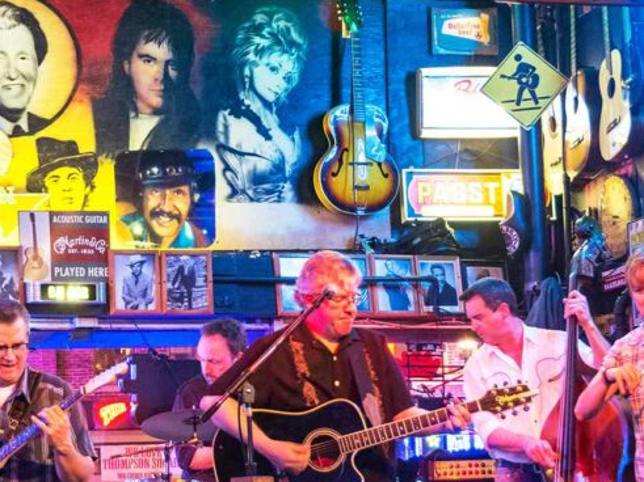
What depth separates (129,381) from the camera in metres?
8.65

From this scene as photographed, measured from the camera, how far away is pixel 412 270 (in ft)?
32.0

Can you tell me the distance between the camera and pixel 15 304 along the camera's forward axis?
6.00 meters

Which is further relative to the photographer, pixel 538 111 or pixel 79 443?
pixel 538 111

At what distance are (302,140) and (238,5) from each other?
1050 mm

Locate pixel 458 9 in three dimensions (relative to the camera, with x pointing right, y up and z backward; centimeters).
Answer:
(97, 165, -1087)

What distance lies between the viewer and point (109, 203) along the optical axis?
402 inches

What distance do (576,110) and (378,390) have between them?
469cm

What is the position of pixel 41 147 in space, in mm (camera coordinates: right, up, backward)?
(-1907, 638, -10223)

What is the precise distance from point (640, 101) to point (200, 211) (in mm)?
3055

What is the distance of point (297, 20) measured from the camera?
1070cm

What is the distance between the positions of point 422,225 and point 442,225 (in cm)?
13

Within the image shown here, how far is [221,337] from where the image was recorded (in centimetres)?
761

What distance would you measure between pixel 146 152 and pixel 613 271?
10.6 feet

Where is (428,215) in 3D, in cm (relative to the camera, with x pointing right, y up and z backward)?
(73, 17, -1043)

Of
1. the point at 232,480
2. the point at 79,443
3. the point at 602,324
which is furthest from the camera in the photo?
the point at 602,324

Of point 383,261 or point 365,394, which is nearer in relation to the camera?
point 365,394

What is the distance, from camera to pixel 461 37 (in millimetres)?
10828

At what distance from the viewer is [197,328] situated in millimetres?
9393

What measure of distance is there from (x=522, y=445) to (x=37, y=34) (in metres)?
5.18

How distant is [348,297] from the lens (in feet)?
18.3

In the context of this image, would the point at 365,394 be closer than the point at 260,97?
Yes

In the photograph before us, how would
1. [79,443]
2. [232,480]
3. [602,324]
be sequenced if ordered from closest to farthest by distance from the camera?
1. [232,480]
2. [79,443]
3. [602,324]
